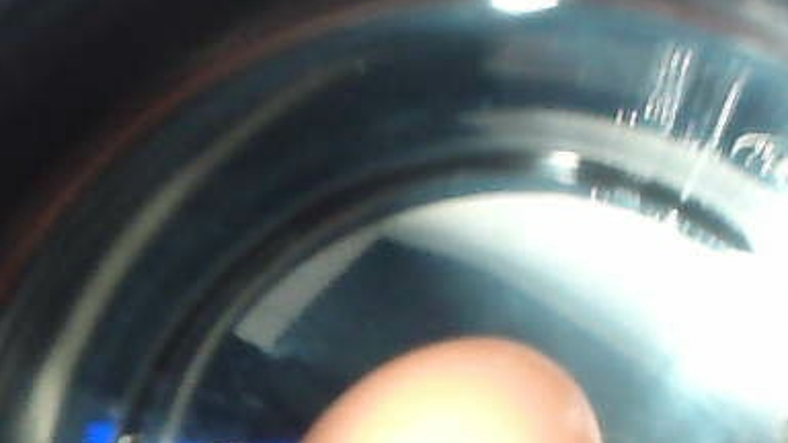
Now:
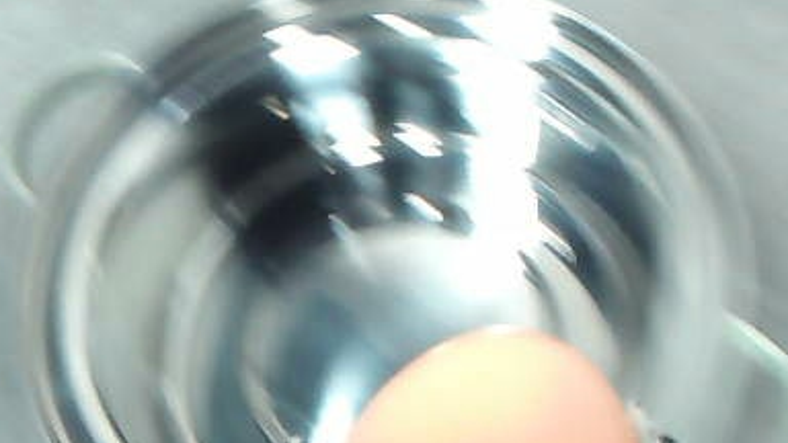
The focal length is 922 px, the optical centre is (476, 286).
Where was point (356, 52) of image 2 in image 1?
out of view
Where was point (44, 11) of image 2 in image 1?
out of view
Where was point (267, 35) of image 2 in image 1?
out of view
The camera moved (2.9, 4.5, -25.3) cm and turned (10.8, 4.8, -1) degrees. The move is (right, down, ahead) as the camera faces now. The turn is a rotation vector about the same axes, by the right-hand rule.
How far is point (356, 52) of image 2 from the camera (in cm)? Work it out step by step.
In image 1: out of view, so can't triangulate
Estimated depth ~ 34.5 cm
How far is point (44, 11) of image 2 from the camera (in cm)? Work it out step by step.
In image 1: out of view, so can't triangulate
Estimated depth ~ 50.7 cm
